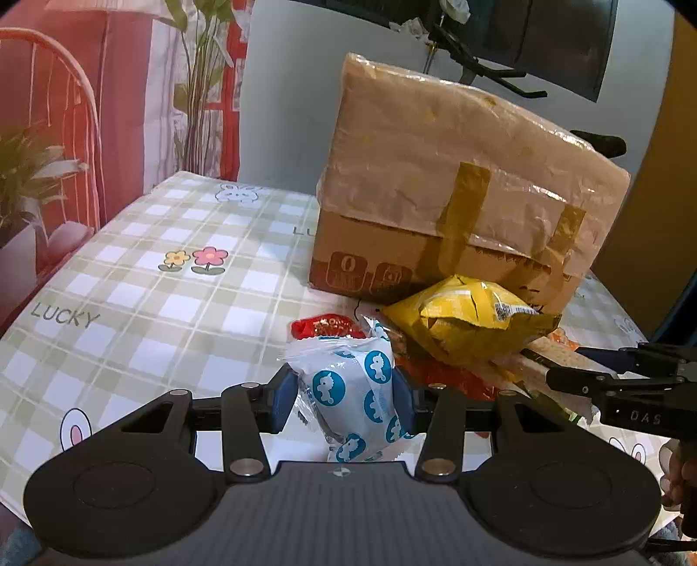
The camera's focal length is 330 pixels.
nearer item, the table seen at (131, 279) vs the spot at pixel (356, 423) = The spot at pixel (356, 423)
Euclidean distance the white packet seen at (353, 401) to the spot at pixel (294, 166) = 1331 millimetres
the spot at pixel (571, 183) z-depth = 226 millimetres
3D dist the spot at pixel (151, 282) to the table seen at (131, 279) = 26 millimetres
distance between the spot at pixel (485, 64) and the spot at pixel (379, 405) = 1749 millimetres
camera range to the white packet seen at (353, 401) = 135 millimetres
